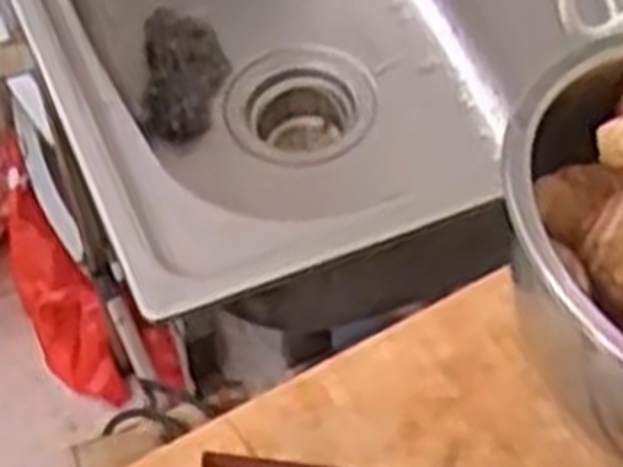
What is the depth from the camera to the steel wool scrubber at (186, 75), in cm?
103.2
